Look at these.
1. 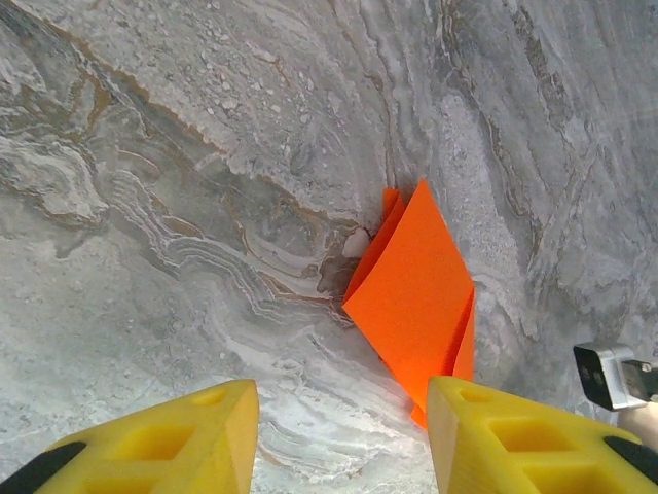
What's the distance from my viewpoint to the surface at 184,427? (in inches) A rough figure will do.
3in.
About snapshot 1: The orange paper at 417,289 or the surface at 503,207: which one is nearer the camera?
The orange paper at 417,289.
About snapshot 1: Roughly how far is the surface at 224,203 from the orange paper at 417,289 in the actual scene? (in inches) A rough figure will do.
5in.
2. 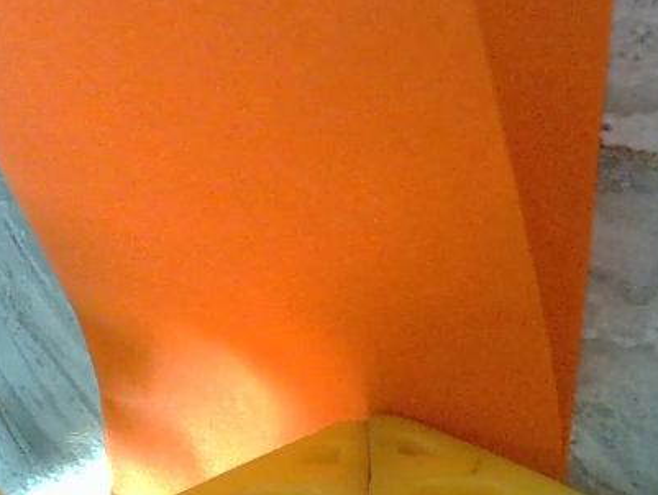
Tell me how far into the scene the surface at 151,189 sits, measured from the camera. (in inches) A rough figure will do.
4in.
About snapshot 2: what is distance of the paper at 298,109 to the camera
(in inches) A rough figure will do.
3in.
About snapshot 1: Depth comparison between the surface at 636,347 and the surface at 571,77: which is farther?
The surface at 636,347.
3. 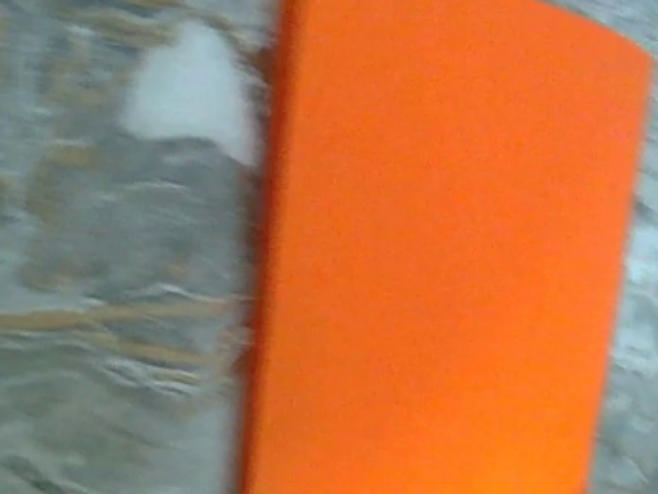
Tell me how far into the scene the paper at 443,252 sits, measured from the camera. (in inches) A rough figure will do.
5in.
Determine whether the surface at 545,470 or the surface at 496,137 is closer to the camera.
The surface at 496,137.
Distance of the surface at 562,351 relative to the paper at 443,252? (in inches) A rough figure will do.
2in.
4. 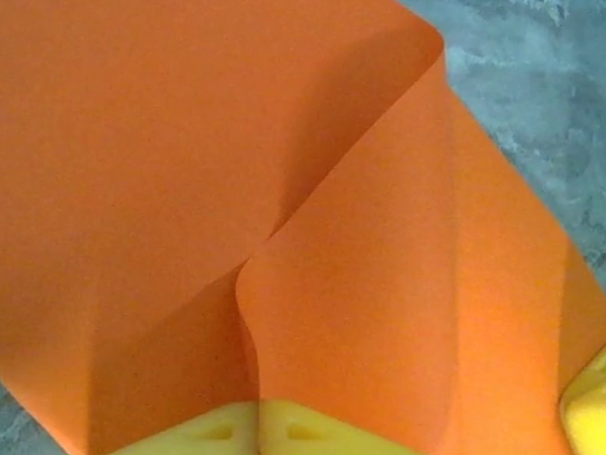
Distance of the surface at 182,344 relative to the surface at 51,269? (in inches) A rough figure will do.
1in.
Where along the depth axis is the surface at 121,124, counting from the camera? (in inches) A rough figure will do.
4in.
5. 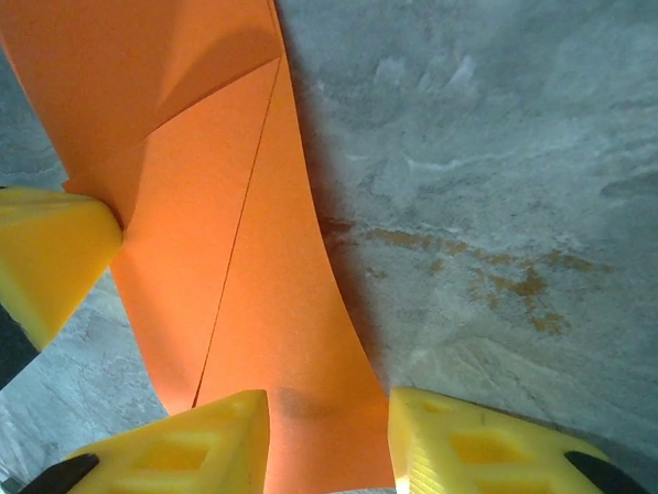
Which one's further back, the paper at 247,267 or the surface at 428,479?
The paper at 247,267.
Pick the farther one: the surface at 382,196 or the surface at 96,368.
The surface at 96,368.
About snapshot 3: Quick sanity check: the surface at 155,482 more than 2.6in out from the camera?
Yes.
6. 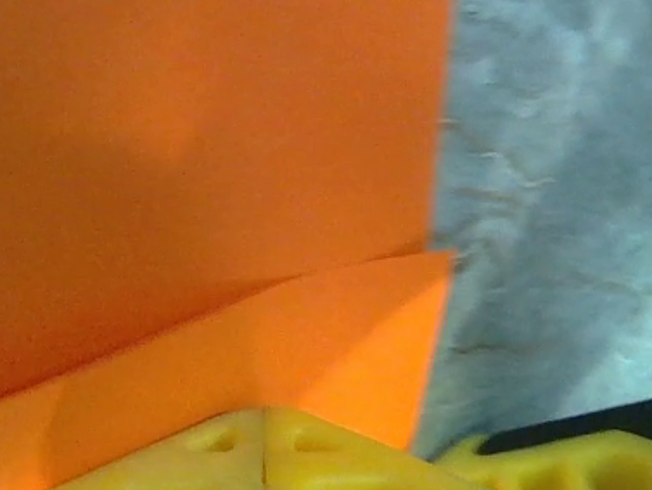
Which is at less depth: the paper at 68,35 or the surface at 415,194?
The paper at 68,35.
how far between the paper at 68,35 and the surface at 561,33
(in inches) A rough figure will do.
4in.
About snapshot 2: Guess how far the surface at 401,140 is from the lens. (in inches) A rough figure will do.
3in.
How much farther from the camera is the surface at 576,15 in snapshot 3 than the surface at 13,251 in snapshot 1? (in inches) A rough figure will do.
1in.
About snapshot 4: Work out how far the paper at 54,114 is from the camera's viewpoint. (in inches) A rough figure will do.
3in.
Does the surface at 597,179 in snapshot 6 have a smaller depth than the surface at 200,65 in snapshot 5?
No.
